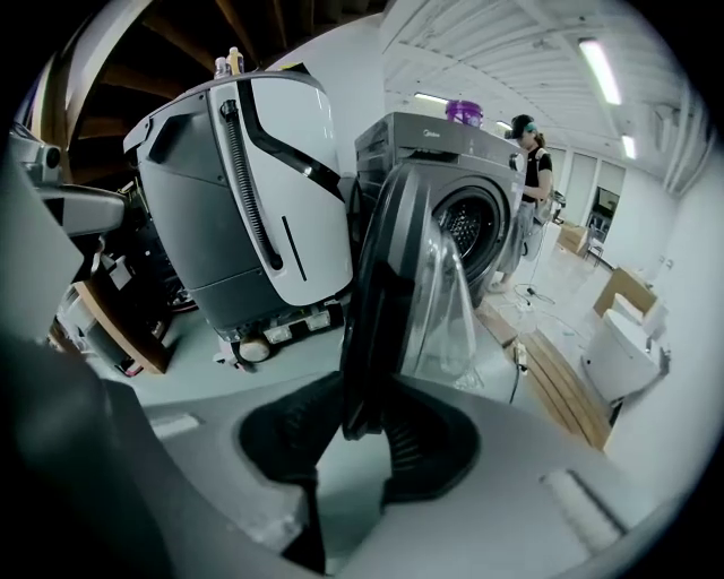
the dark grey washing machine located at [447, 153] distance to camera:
369 mm.
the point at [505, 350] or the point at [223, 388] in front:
The point at [223, 388].
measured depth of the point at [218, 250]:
424 mm.
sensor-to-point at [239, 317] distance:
564 mm.
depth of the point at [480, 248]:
662 mm.
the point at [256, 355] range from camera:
682 mm.
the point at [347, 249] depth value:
699 mm.
